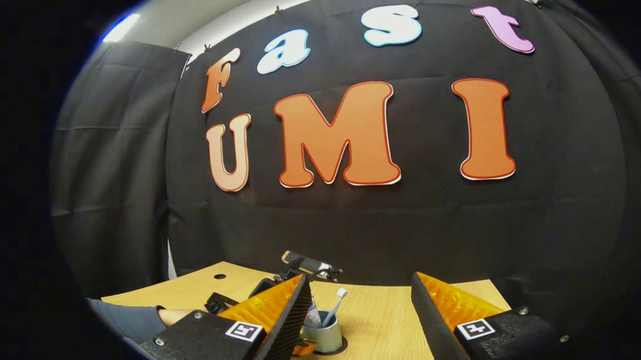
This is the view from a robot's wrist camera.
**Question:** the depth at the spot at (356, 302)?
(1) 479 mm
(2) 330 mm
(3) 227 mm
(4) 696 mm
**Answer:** (1) 479 mm

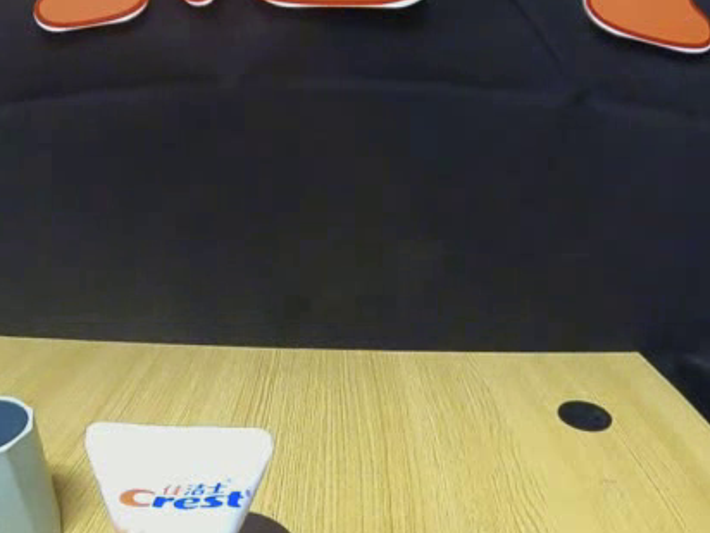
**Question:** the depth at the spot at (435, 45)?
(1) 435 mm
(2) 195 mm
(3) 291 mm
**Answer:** (1) 435 mm

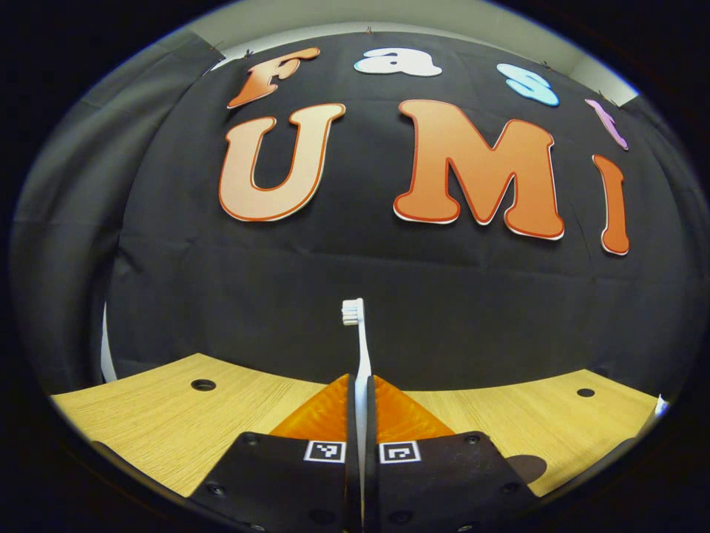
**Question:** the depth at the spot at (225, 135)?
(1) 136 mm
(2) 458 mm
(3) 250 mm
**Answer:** (2) 458 mm

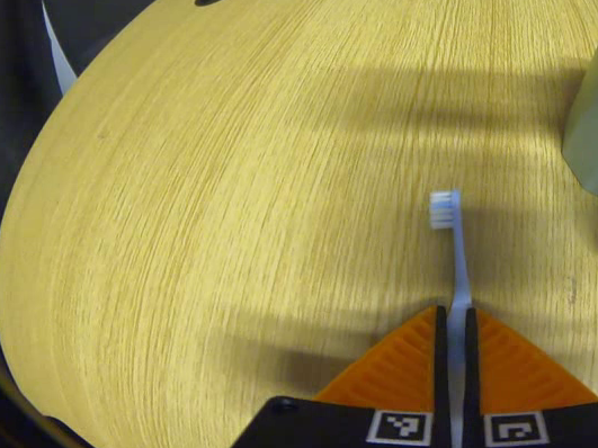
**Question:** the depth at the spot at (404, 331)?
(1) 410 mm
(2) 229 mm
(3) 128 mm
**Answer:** (3) 128 mm

